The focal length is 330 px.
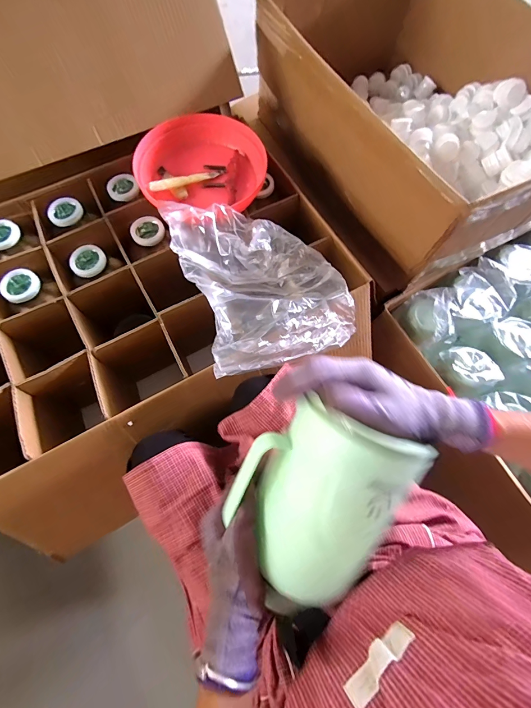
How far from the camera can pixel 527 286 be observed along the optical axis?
2.272 feet

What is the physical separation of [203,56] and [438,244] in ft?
1.798

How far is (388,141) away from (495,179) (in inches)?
9.95

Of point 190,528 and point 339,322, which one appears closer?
point 190,528

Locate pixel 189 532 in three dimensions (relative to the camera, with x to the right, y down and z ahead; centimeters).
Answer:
(-8.7, 20.4, 37.8)

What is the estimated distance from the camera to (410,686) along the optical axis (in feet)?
0.695

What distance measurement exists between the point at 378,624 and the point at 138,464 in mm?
292

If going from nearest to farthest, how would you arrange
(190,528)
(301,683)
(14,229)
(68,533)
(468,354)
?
(301,683) < (190,528) < (68,533) < (14,229) < (468,354)

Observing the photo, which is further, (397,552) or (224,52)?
(224,52)

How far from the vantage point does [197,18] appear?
1.888 ft

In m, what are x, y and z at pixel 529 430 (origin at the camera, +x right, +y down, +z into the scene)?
(0.228, 0.066, 0.286)

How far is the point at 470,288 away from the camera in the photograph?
68.7 cm

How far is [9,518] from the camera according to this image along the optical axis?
0.432m

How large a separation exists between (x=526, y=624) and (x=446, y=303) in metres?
0.553

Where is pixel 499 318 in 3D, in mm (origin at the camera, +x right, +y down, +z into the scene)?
(476, -71, 676)

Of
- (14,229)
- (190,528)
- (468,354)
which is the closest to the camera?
(190,528)

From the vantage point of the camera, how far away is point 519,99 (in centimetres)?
60.1

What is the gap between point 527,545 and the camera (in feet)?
1.801

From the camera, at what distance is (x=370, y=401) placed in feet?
0.886

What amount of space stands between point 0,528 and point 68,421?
18.2 centimetres

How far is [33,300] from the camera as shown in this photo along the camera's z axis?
1.758 feet

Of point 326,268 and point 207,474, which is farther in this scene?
point 326,268

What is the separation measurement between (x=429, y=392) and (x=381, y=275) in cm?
43.9
